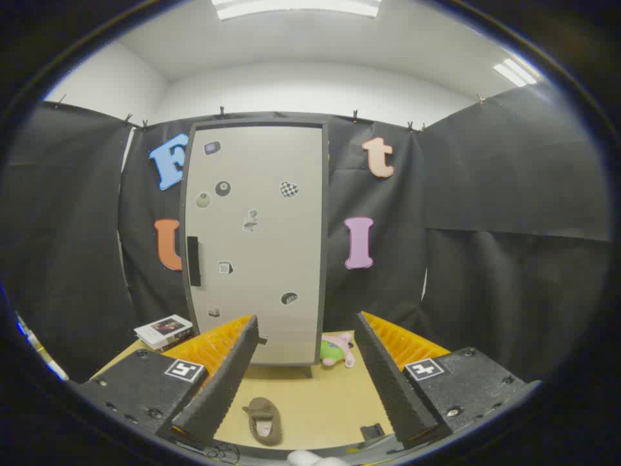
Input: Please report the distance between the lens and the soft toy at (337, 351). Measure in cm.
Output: It's roughly 67.9 cm from the lens.
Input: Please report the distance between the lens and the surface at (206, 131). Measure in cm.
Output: It's roughly 47.2 cm from the lens.
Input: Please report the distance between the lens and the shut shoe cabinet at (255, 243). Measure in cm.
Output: It's roughly 50.5 cm from the lens.
